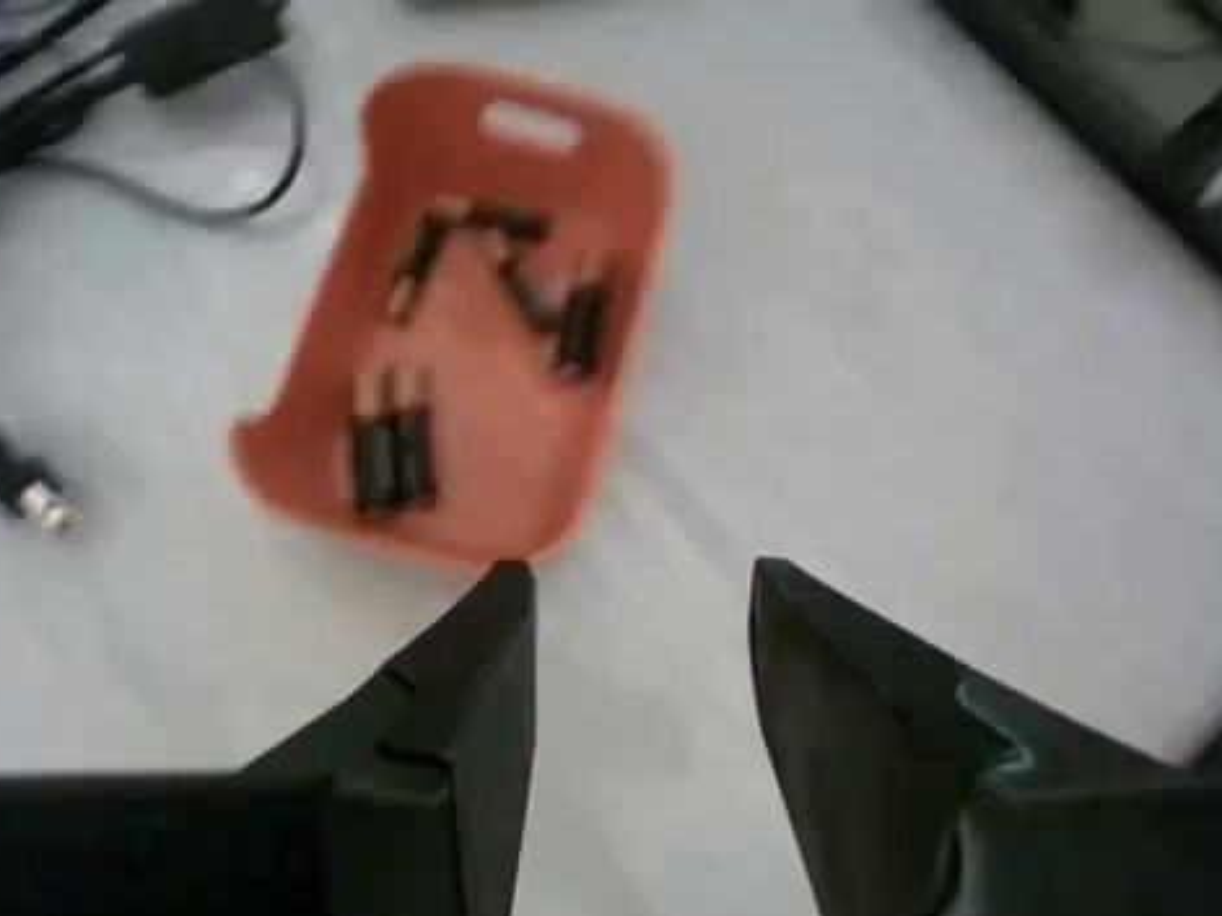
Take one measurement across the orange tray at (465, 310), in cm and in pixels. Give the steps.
Actual span ≈ 16.0 cm
Edge pixels: (384, 544), (538, 81)
Span in pixels = √((538 - 384)² + (544 - 81)²) = 488 px
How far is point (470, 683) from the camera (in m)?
0.072
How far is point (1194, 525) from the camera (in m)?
0.309
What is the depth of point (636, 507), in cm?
29.9
